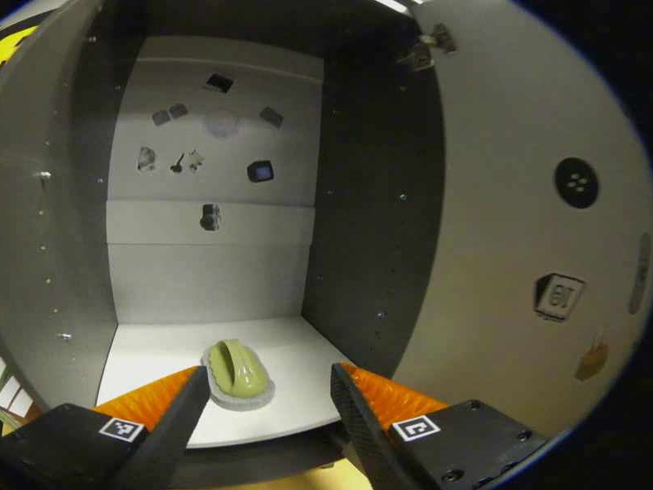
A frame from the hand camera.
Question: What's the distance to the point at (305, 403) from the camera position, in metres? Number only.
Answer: 0.252

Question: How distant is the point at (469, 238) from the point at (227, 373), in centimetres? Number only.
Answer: 30.7

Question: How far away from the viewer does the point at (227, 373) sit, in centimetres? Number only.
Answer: 25.9

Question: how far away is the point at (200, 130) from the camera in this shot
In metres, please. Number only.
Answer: 0.353

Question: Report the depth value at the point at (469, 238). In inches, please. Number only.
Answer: 8.5

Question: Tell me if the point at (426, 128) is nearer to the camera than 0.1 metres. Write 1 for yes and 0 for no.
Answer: 0

